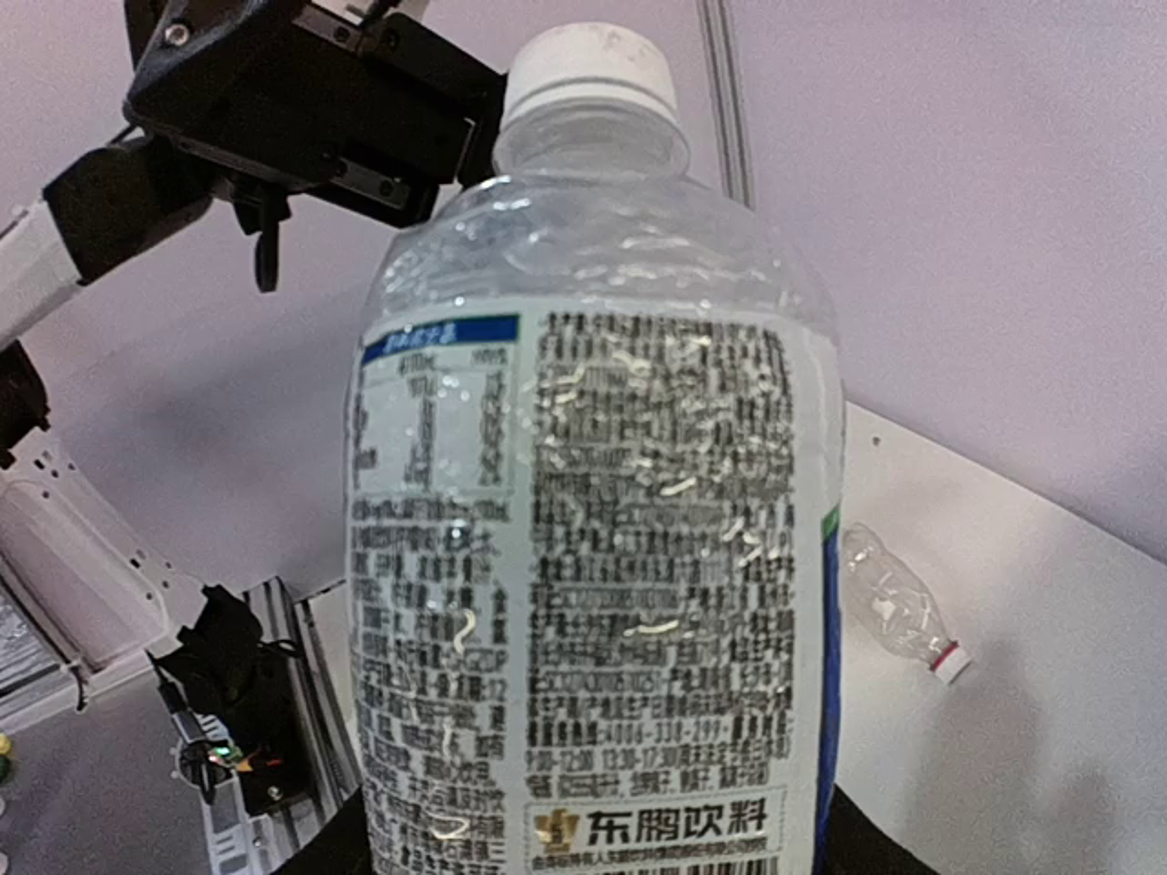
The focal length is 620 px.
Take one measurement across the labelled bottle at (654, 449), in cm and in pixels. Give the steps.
Actual size ≈ 5.1 cm
Edge pixels: (351, 449), (841, 449)
Size in the image = 841 - 351 = 490 px
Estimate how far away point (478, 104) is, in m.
0.201
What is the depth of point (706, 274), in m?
0.061
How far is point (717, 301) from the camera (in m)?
0.060
